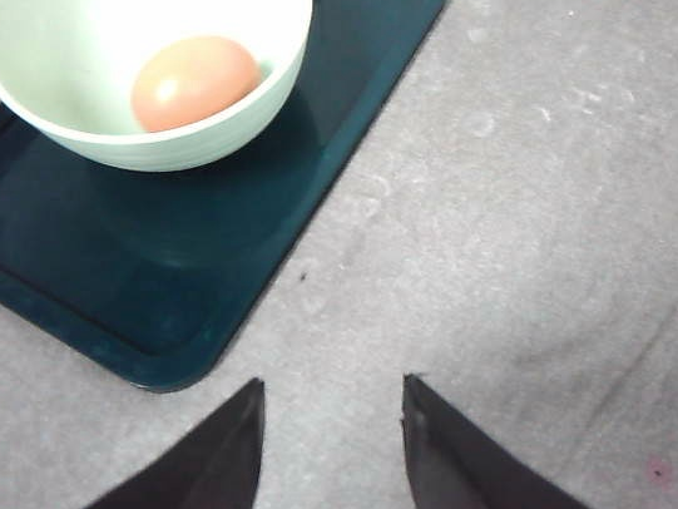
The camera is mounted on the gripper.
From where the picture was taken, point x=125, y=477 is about 217 millimeters away.
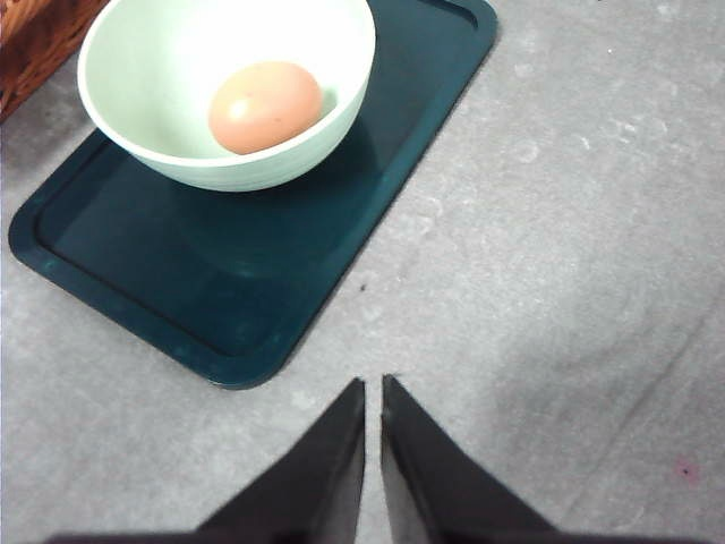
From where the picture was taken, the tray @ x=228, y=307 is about 244 millimeters away.
